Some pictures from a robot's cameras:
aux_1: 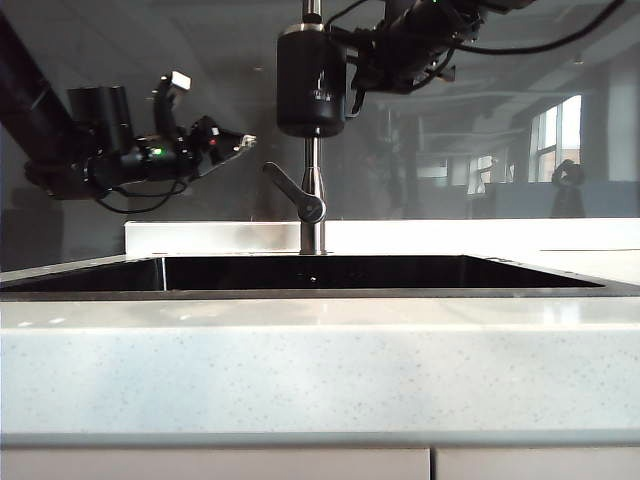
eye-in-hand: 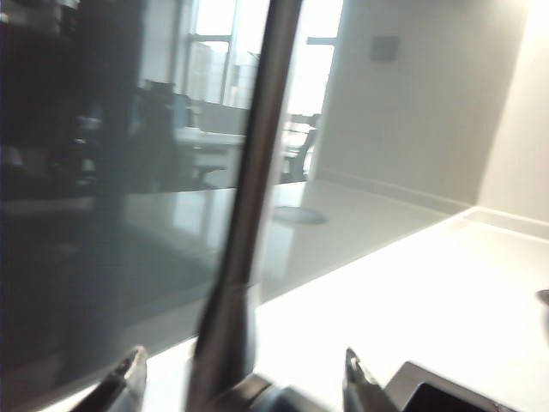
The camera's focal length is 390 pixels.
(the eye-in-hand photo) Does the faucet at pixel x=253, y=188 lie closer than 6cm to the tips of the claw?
Nope

